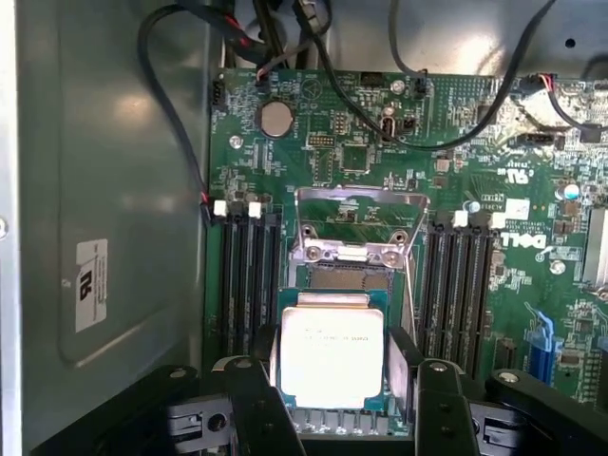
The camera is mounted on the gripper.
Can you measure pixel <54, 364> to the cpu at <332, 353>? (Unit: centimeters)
approx 9.2 cm
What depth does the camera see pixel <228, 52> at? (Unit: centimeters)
Maybe 23.2 cm.
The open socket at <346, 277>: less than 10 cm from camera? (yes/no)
no
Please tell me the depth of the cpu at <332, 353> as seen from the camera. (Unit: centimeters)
14.1 cm or so.
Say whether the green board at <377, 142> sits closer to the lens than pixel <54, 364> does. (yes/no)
no
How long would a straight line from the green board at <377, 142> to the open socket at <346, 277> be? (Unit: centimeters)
About 8.2 cm, straight-line.
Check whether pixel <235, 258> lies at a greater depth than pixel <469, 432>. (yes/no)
yes
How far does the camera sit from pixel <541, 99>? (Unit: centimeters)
Estimated at 21.0 cm.
